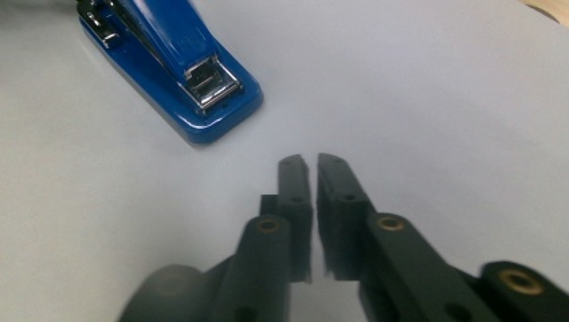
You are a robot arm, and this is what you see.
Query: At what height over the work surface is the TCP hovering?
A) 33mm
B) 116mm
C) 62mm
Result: A
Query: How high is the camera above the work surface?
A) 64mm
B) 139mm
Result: B
